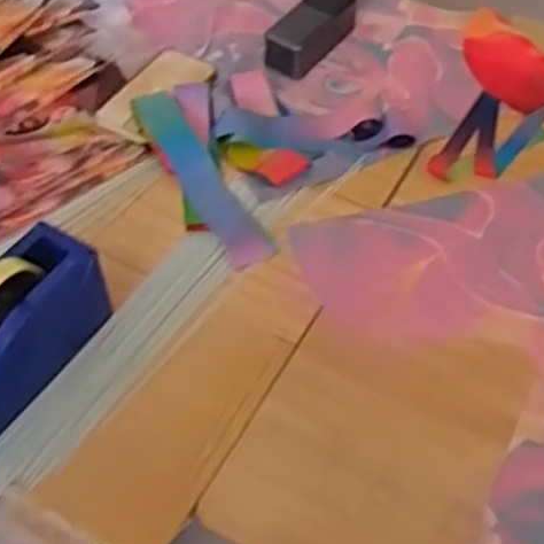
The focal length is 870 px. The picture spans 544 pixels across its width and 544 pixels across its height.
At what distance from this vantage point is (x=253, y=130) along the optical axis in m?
0.936

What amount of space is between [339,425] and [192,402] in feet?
0.416

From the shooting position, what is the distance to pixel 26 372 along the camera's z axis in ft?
2.354

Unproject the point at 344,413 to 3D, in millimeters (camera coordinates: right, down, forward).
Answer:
(63, 121, 752)

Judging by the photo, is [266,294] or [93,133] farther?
[93,133]

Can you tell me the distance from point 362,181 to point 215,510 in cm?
37.3

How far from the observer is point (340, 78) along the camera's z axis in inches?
39.26

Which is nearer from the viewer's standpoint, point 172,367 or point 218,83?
point 172,367

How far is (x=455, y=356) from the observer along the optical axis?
2.564 feet

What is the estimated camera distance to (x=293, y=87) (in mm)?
991

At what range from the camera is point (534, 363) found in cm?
77.8

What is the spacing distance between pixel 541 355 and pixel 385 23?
1.570ft

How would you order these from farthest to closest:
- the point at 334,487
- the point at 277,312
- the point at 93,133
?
1. the point at 93,133
2. the point at 277,312
3. the point at 334,487

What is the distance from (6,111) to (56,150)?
6.7 cm

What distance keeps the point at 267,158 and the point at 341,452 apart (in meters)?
0.329

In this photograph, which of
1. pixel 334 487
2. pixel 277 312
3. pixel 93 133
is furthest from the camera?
pixel 93 133

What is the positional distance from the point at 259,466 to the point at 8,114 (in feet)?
1.497

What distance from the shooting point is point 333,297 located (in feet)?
2.679

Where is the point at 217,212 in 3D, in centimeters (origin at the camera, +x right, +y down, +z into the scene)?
(-5.5, -6.0, 87.0)

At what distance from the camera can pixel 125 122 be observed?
93.7 cm

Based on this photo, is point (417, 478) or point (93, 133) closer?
point (417, 478)

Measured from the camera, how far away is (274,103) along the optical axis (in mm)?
970

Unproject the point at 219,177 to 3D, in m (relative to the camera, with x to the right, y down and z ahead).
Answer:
(-0.054, -0.098, 0.891)
